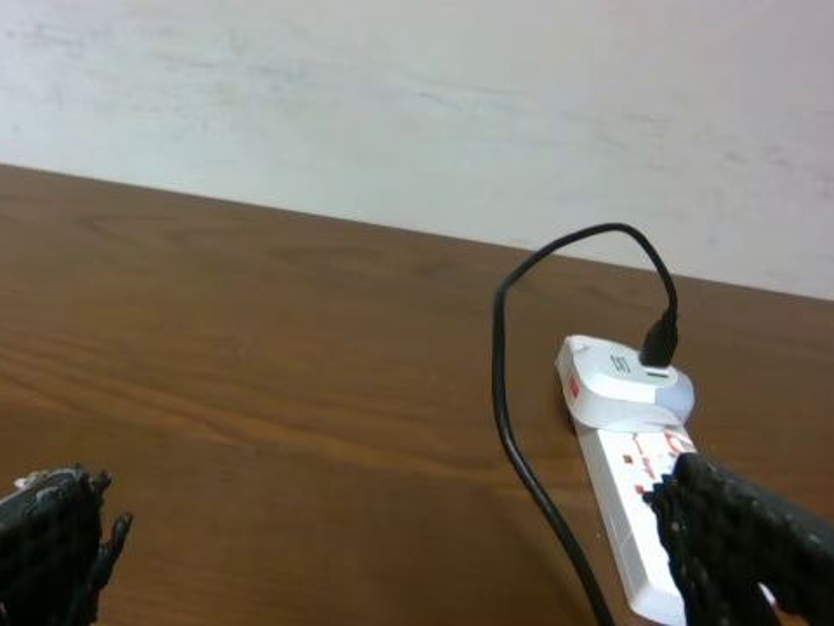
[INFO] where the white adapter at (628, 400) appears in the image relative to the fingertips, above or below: above
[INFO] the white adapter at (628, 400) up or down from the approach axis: down
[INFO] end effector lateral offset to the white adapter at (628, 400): right 15.1 centimeters
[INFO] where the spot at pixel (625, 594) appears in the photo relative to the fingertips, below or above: below
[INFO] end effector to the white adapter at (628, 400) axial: 20.5 centimeters
